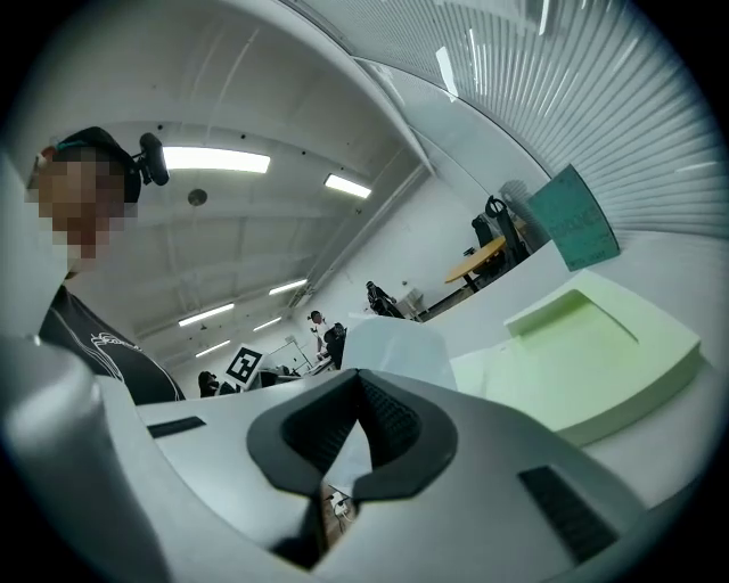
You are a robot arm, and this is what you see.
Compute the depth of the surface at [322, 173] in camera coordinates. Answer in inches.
123.8 in
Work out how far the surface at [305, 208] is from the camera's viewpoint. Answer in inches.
146.9 in
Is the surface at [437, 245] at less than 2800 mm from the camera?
nope
